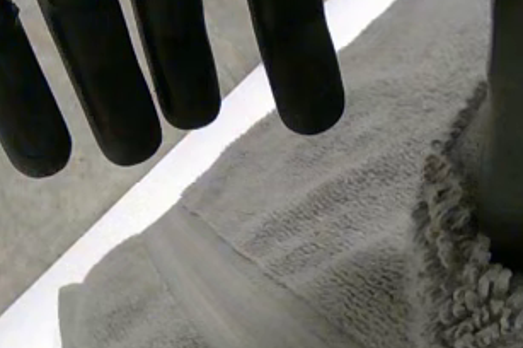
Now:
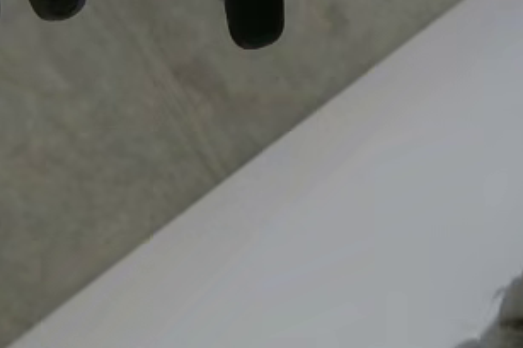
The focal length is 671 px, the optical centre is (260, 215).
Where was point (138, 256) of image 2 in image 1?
[152, 176]
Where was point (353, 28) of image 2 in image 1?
out of view
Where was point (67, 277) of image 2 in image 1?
[80, 208]
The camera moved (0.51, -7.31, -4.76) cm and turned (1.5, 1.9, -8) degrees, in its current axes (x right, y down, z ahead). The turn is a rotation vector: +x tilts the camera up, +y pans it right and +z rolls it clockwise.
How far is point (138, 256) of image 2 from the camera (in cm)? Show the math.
In image 1: (152, 176)
Lens distortion: small
Without the rotation = (152, 176) rotated by (-1.5, -1.9, 8) degrees = (135, 177)
Shift in y = 177 - 256 = -79 px
Pixels from centre = 177 - 215 = -38 px
Depth = (focal length · move down - pixels from centre · move ahead) / shift = (671 · (-7.31) - (-38) · (-4.76)) / (-79) = (-4905.01 - 180.88) / (-79) = -5085.89 / (-79) = 64.4 cm
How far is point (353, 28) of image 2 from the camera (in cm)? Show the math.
In image 1: out of view, so can't triangulate
Depth ≈ 76.0 cm
